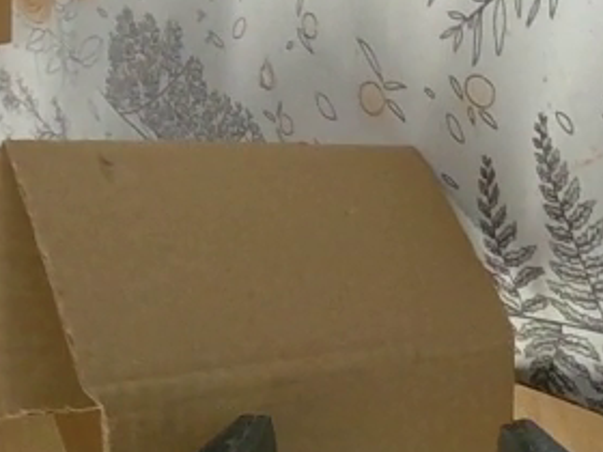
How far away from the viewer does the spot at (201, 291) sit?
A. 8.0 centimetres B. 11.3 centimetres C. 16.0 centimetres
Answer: C.
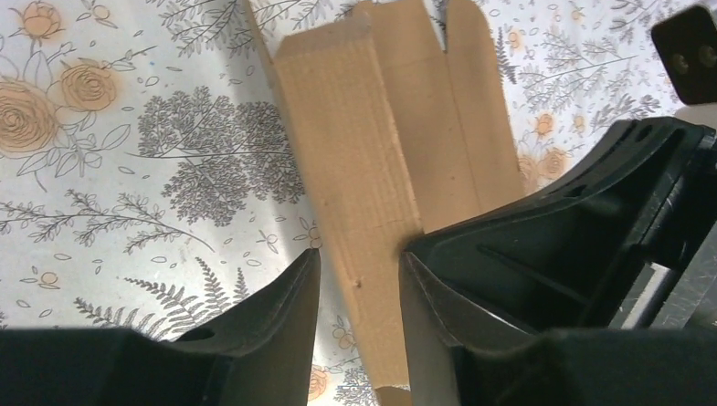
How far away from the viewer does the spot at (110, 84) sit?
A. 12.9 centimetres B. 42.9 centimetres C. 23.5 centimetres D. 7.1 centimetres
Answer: C.
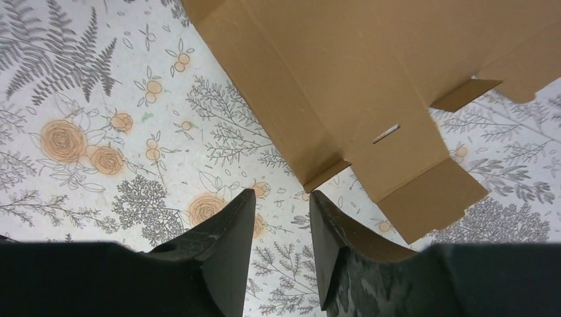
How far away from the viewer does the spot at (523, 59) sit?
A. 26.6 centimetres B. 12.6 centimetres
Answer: A.
